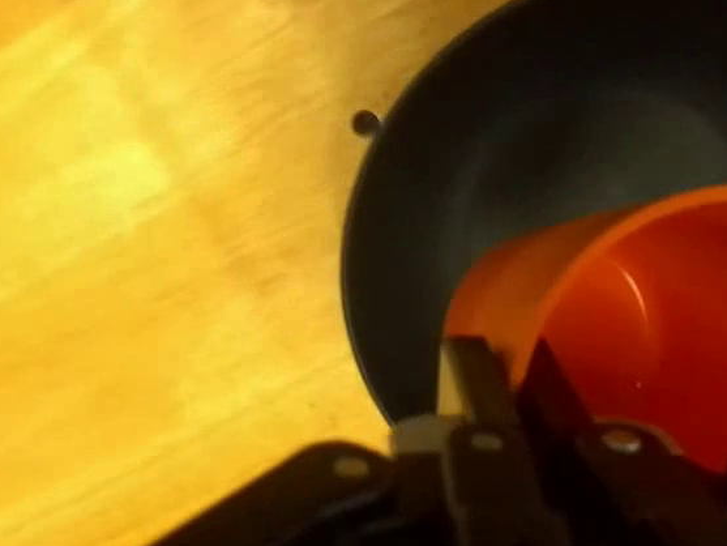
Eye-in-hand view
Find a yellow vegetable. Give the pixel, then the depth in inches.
not visible

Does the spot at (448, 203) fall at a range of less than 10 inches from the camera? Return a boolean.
false

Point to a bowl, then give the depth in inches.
(638, 63), 12 inches

